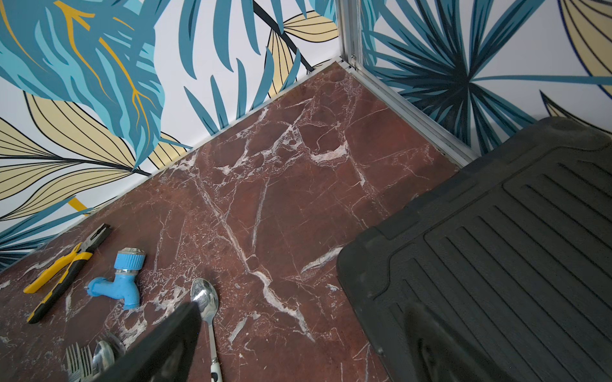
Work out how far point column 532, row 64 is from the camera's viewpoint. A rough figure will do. approx. 23 cm
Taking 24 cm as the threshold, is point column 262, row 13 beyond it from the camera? yes
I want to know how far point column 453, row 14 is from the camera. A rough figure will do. approx. 27 cm
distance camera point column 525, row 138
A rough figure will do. approx. 22 cm
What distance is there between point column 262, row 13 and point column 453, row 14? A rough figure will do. approx. 30 cm
